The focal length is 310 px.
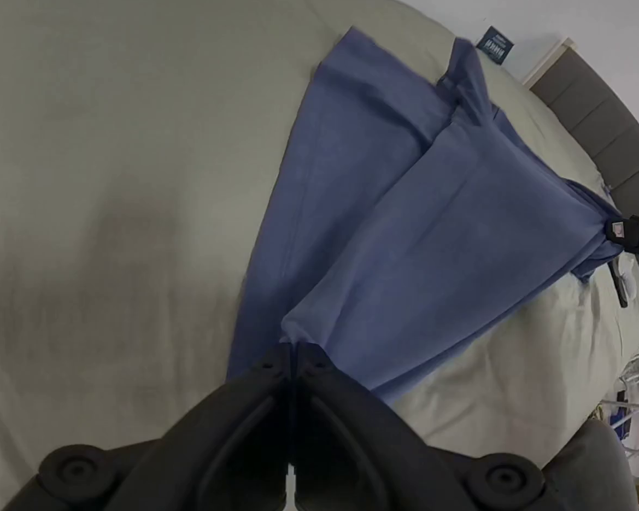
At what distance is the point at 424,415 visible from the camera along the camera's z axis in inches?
6.59

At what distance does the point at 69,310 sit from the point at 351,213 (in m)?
0.171

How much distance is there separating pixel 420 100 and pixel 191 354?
0.339 m

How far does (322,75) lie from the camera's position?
26.7 cm

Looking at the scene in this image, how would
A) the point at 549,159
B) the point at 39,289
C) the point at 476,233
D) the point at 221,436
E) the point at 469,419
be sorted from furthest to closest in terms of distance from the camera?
the point at 549,159
the point at 476,233
the point at 469,419
the point at 39,289
the point at 221,436

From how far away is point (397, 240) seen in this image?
20.5 cm

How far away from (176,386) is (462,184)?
27.2 centimetres

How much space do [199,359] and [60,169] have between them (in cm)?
13.1

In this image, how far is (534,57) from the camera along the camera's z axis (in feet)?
3.324

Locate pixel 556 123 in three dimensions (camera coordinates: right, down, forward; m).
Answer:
(0.921, -0.467, 0.890)

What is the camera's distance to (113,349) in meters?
0.114

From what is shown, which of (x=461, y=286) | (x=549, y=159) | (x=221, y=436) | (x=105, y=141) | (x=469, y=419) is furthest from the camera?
(x=549, y=159)

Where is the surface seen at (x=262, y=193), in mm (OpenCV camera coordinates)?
(-35, -37, 184)

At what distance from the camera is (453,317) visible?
19.9 centimetres

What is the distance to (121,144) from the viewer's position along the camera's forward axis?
0.152m

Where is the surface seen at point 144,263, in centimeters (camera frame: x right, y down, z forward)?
(-8.5, 0.6, 13.6)

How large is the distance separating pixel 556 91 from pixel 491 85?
0.713 m

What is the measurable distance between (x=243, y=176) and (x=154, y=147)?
0.194 ft

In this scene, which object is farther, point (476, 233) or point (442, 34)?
point (442, 34)

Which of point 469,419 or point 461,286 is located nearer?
point 469,419

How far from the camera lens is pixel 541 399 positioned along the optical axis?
22.2 centimetres

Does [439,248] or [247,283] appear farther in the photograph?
[439,248]

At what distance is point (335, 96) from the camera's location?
261 millimetres
